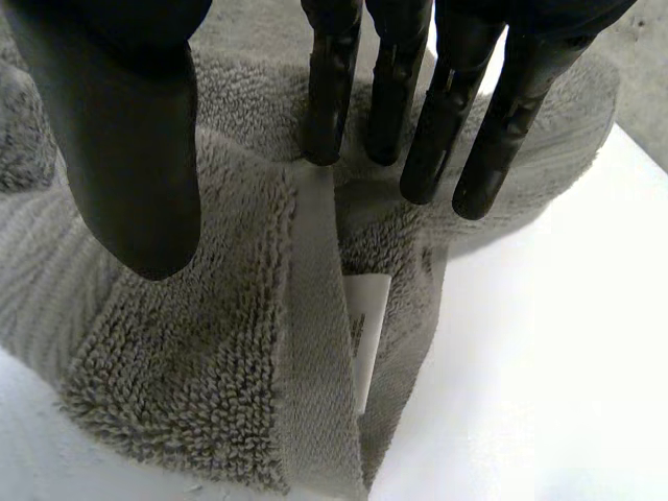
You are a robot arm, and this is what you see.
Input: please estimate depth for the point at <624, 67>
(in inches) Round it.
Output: 18 inches.
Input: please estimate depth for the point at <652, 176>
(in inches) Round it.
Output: 17 inches.
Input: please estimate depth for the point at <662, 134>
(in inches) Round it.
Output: 18 inches.
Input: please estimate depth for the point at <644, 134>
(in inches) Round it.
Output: 18 inches.
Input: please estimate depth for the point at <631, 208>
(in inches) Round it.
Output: 15 inches.
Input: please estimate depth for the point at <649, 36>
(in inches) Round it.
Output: 17 inches.
